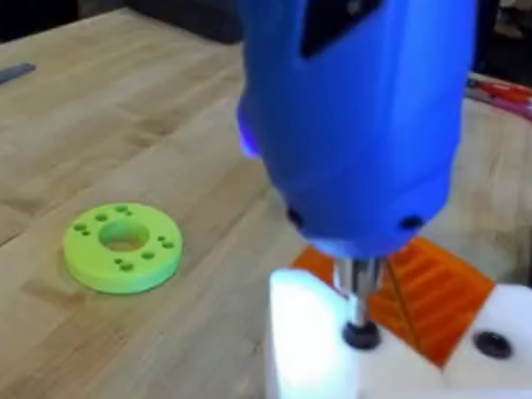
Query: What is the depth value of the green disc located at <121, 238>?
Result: Roughly 16.1in.
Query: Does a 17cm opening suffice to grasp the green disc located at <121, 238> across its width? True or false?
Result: True.
